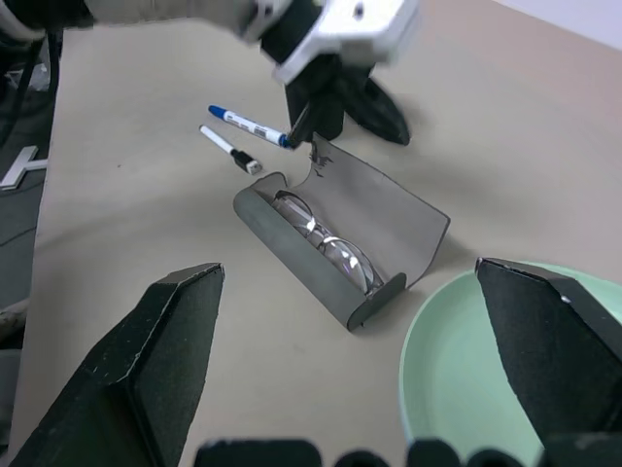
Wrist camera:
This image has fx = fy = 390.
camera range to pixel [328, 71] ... 31 cm
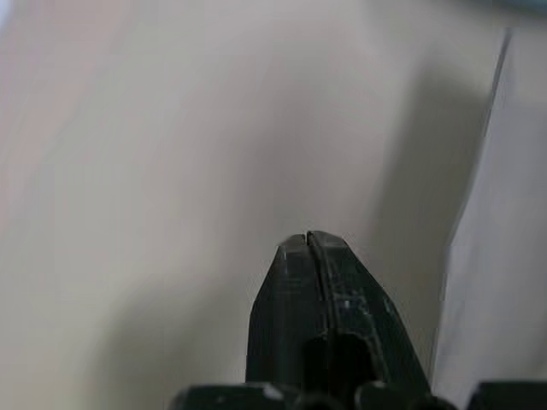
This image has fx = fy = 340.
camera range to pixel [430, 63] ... 16 cm
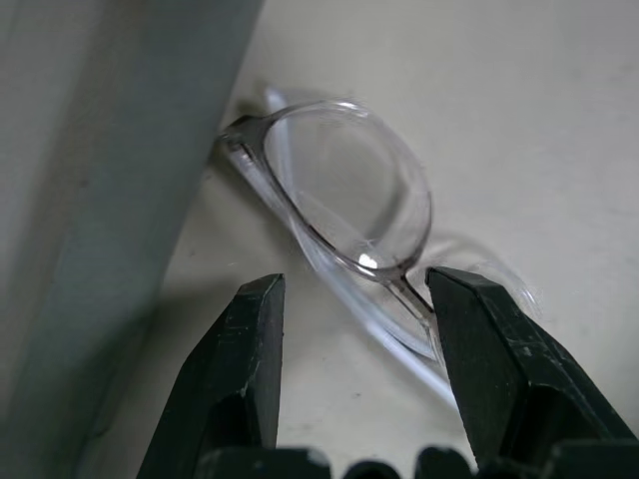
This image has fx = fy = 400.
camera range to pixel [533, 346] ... 7 cm
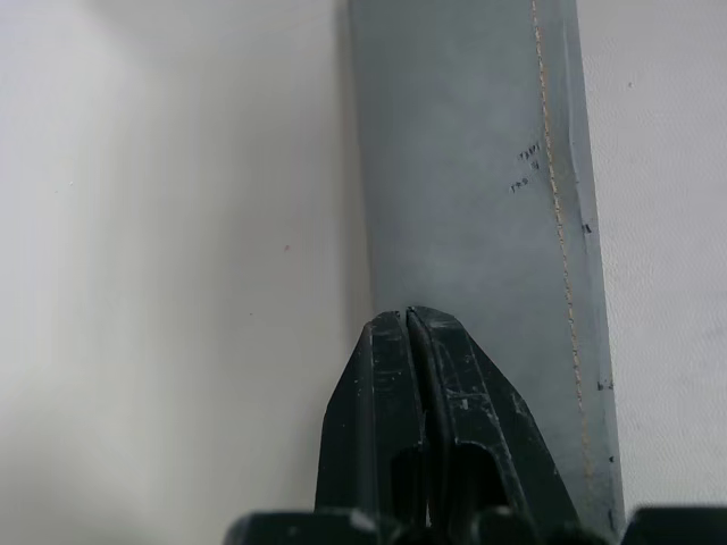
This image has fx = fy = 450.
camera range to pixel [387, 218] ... 11 cm
